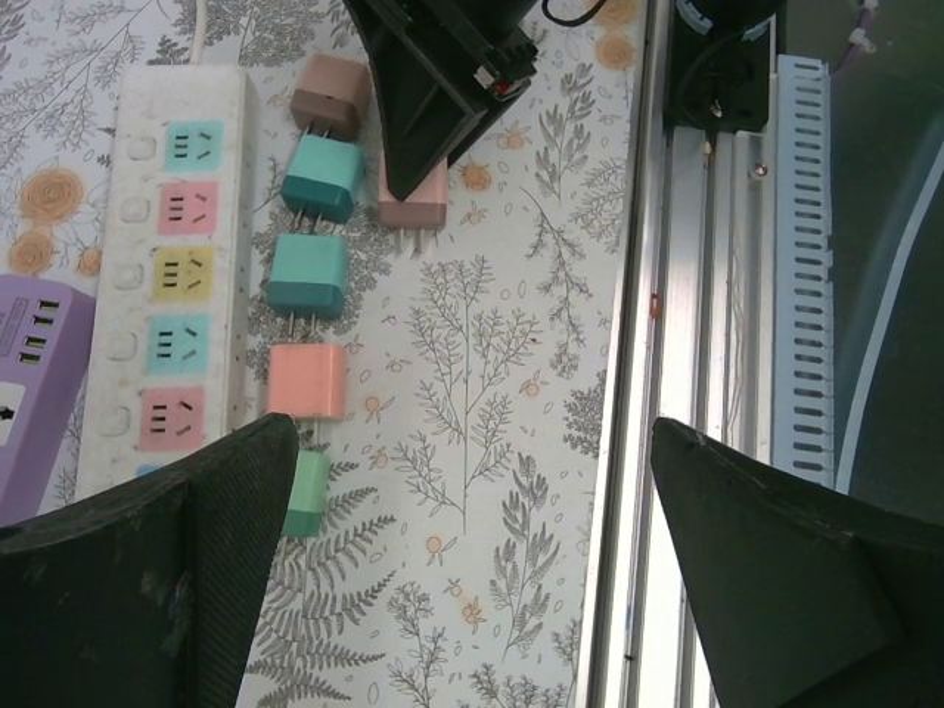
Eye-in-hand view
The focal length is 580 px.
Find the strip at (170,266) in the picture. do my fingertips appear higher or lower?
Lower
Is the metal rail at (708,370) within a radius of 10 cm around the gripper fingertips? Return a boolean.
False
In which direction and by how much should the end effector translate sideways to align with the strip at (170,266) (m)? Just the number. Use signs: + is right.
-0.175
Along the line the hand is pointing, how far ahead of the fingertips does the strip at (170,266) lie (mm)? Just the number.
169
